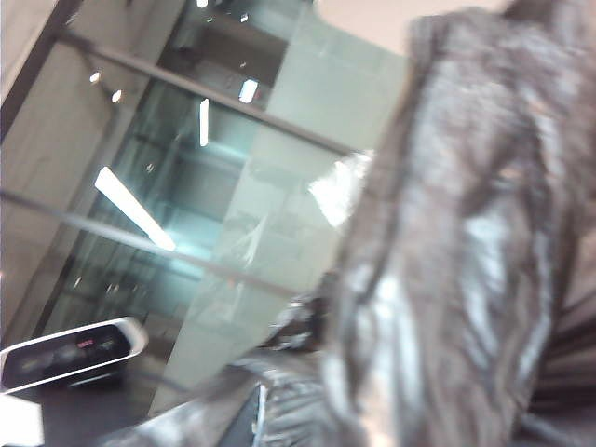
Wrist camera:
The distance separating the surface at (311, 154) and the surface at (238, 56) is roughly 1.009 meters.
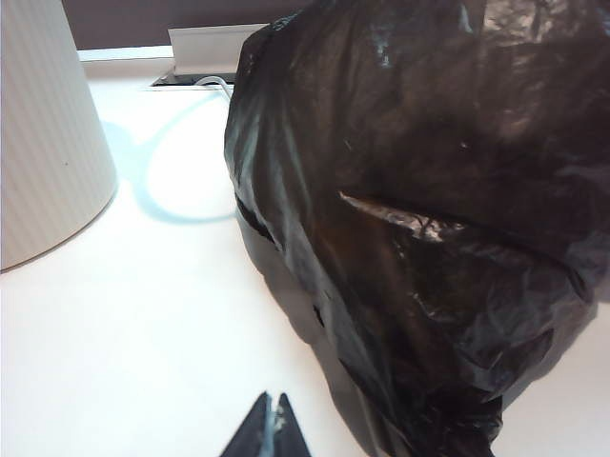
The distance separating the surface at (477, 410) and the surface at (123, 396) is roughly 0.173 meters.
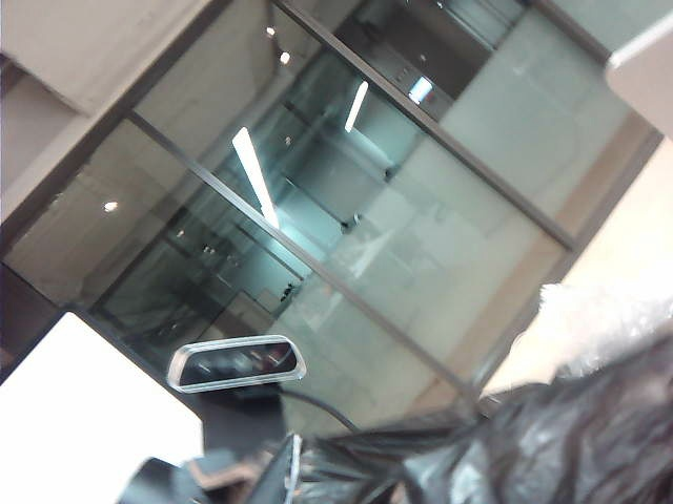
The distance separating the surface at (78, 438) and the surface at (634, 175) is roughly 3.139 meters.
